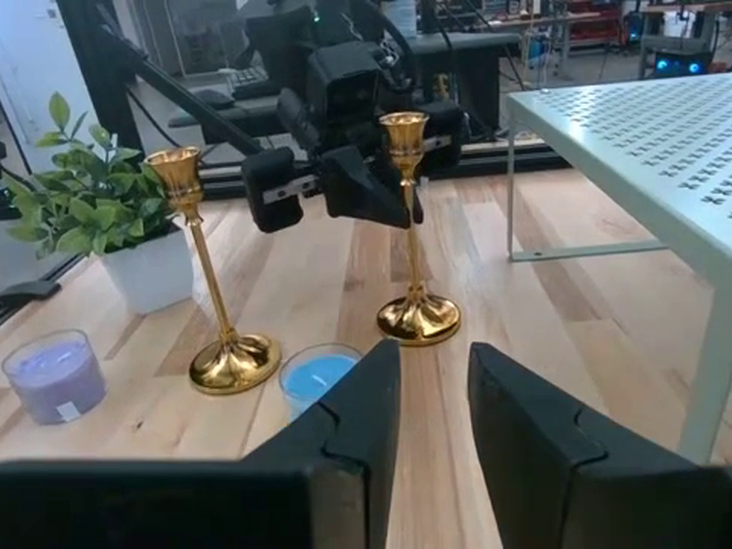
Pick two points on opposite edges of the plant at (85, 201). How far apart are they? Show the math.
Real span ≈ 9.8 cm
Edges: (48, 253), (123, 148)
Apparent span = √((123 − 48)² + (253 − 148)²) = 129 px
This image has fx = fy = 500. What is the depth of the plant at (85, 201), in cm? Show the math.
Depth = focal length × real span ÷ apparent span = 500 × 9.8 ÷ 129 = 38.0 cm
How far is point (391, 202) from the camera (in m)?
0.35
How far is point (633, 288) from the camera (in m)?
0.42
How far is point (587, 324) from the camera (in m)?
0.38
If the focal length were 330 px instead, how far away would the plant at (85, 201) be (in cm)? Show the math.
Depth = focal length × real span ÷ apparent span = 330 × 9.8 ÷ 129 = 25.1 cm
